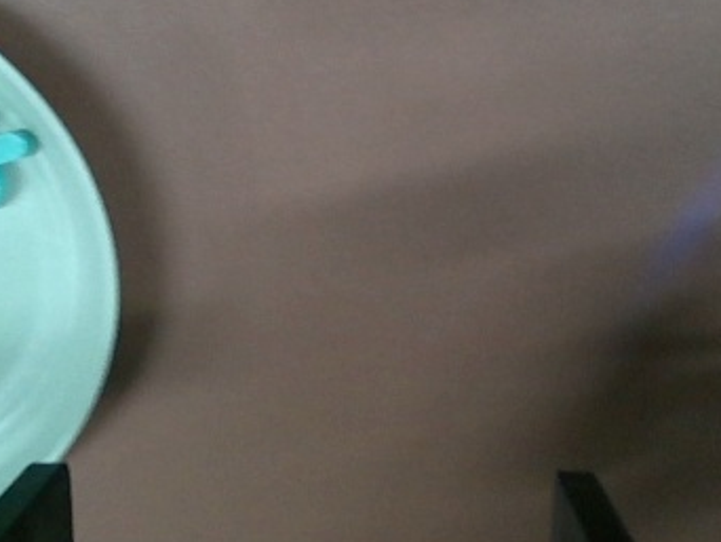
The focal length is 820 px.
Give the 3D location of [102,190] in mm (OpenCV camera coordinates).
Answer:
(-88, -28, 279)

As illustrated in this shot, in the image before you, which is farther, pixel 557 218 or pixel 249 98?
pixel 557 218

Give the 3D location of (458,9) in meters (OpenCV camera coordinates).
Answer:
(0.033, -0.089, 0.271)

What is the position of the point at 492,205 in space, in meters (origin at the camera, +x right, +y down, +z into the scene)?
(0.048, -0.024, 0.297)

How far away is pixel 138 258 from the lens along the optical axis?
0.949 feet

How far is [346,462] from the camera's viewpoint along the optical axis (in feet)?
1.073

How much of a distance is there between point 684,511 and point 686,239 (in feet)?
0.402

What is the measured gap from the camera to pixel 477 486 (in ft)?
1.108

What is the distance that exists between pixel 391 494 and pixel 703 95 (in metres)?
0.194

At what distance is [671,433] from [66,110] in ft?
0.870

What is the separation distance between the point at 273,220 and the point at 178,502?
0.120 meters

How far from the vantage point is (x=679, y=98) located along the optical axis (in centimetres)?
29.1

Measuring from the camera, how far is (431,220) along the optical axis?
0.973 feet

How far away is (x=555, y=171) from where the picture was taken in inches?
11.63

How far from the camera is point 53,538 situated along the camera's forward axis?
14.7 cm

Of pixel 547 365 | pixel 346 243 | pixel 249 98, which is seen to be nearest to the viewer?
pixel 249 98

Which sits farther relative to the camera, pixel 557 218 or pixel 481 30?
pixel 557 218

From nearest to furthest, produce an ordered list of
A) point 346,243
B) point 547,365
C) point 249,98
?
1. point 249,98
2. point 346,243
3. point 547,365

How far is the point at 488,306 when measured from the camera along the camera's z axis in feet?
1.020

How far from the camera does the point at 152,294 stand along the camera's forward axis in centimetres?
29.4

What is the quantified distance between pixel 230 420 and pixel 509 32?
0.175 meters

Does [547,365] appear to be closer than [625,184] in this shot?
No

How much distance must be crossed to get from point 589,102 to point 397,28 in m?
0.074
